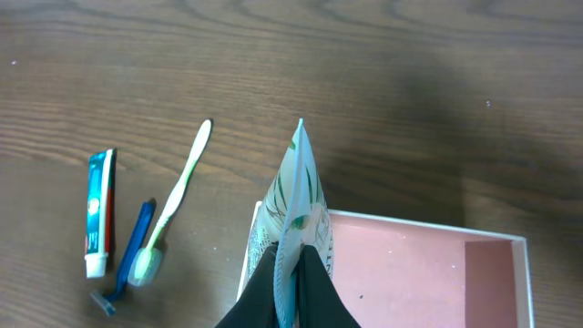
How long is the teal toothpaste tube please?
5.7 inches.

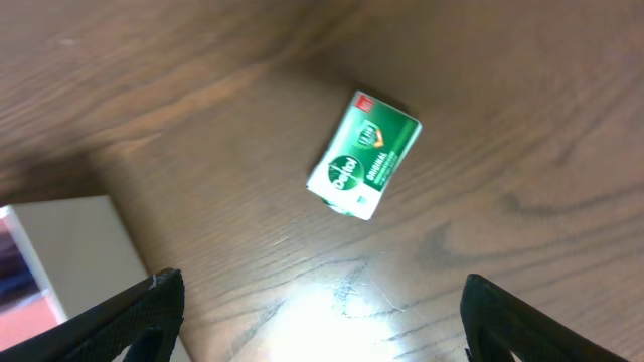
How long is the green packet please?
3.6 inches.

